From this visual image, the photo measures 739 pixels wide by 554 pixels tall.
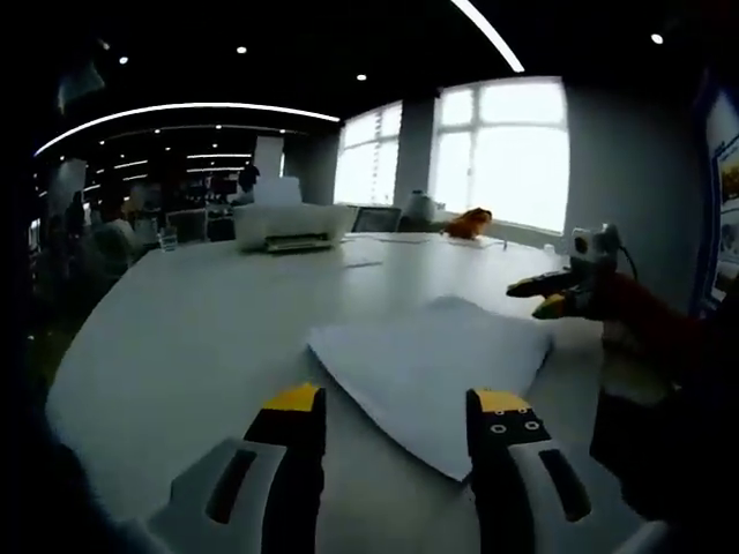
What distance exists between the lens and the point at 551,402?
0.173 metres

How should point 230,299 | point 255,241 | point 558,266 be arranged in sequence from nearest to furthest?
point 230,299
point 255,241
point 558,266

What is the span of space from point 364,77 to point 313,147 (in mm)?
3098

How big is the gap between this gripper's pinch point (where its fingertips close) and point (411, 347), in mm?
151

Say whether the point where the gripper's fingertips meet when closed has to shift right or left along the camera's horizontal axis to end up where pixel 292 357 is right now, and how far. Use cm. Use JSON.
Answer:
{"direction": "left", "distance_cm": 9.7}

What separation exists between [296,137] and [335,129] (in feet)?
5.663

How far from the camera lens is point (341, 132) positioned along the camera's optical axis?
4.086 m

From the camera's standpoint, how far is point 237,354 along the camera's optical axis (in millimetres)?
209

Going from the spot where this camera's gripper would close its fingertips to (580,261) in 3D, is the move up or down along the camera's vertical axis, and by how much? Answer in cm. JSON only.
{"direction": "up", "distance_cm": 7.4}

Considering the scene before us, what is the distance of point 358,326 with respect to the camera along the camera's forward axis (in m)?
0.309

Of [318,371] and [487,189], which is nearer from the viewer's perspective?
[318,371]

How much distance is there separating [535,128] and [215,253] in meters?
2.761

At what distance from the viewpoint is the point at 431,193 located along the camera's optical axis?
2878 millimetres

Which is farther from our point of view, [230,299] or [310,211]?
[310,211]

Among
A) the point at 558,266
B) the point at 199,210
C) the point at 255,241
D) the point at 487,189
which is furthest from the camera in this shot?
the point at 487,189

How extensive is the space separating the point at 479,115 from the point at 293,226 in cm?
261.6

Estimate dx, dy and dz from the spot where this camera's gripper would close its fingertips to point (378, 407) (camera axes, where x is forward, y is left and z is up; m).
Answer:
(0.051, 0.007, -0.054)

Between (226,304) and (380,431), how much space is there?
304mm

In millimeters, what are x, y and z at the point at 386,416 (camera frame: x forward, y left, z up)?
(167, 3, -107)

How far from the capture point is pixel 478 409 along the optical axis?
0.090 meters

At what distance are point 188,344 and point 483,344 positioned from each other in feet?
1.172

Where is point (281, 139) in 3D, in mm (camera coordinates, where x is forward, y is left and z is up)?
(4468, 2465, 3129)

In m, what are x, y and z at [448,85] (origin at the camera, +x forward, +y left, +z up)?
(2.378, -0.758, 2.488)

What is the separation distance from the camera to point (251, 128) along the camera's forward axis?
3784 millimetres

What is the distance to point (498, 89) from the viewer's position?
1.963 m

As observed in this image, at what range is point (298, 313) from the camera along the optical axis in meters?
0.324
